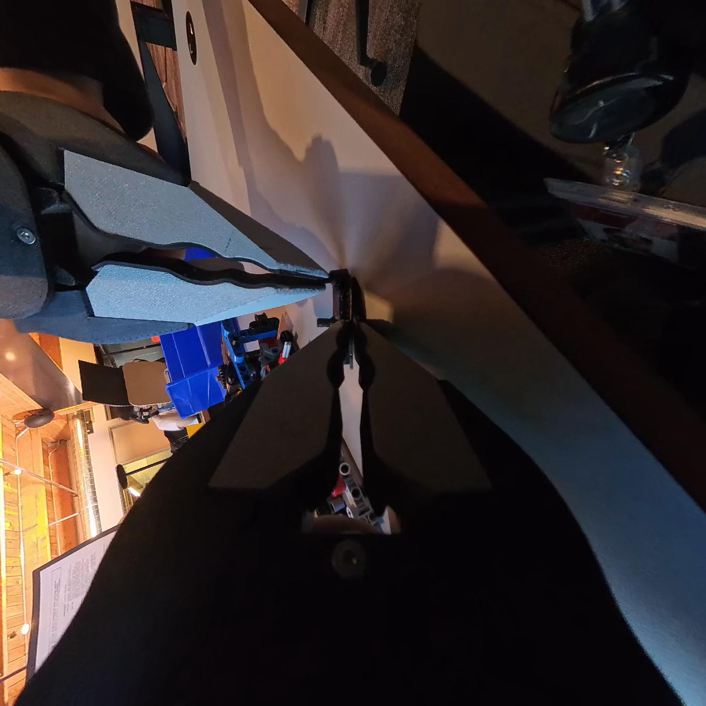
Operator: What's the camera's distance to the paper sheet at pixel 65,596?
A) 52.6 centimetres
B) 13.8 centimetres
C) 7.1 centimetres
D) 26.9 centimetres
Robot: A)
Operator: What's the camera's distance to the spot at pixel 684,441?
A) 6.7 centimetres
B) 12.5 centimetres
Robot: A)
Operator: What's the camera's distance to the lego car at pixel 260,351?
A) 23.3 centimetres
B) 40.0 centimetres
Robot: A)
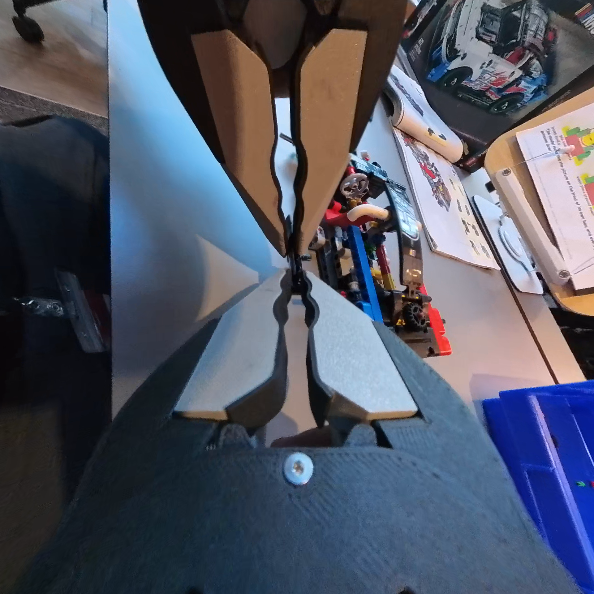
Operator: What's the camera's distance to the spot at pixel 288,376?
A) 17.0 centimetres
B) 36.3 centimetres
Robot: A)
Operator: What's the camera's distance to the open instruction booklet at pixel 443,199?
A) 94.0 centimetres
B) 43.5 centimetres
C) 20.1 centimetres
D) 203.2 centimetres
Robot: B)
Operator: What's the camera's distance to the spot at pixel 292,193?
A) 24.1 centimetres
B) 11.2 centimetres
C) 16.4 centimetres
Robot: A)
